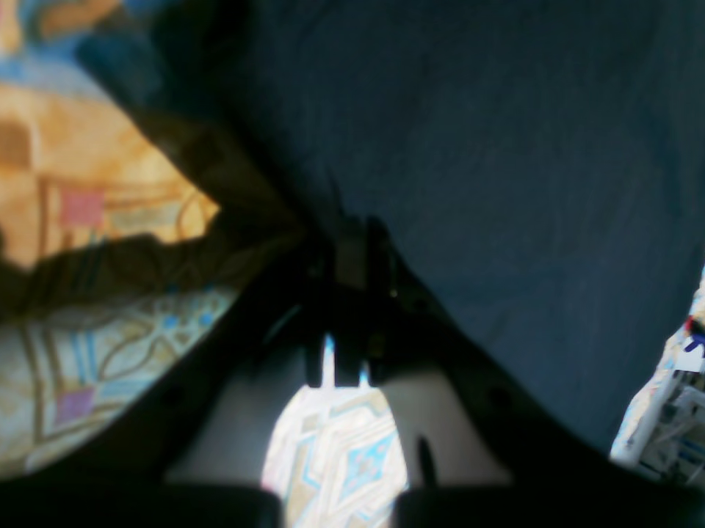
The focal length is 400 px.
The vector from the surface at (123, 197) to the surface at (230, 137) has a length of 1.0 inches.
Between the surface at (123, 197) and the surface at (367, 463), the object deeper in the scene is the surface at (367, 463).
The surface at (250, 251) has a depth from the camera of 3.8 inches.
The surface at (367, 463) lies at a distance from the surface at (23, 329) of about 5.6 inches.
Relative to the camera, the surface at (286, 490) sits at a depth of 5.6 inches.
